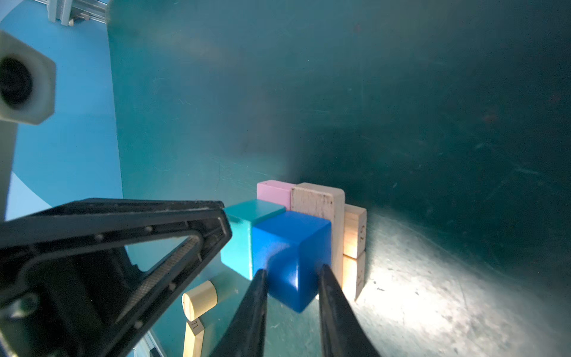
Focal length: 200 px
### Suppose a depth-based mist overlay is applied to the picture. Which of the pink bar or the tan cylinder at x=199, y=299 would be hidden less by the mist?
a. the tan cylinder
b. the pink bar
b.

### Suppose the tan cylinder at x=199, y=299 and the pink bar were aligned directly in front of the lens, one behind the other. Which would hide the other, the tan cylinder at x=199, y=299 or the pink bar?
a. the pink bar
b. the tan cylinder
a.

